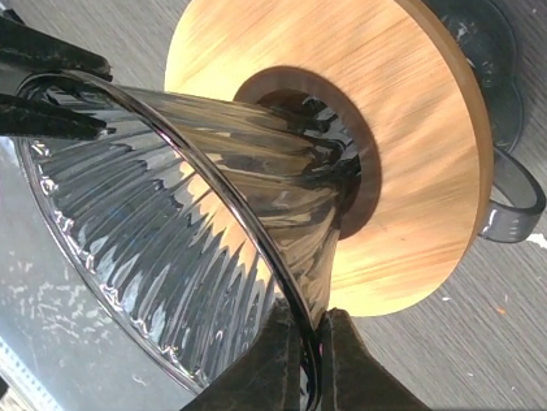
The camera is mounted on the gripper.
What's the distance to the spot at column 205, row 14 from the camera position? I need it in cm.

~18.1 cm.

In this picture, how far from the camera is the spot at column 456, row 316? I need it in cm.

~28.8 cm.

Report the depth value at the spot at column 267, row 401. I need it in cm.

~8.1 cm.

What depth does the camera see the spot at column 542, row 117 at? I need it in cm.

~22.0 cm.

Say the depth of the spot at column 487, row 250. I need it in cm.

~26.0 cm.

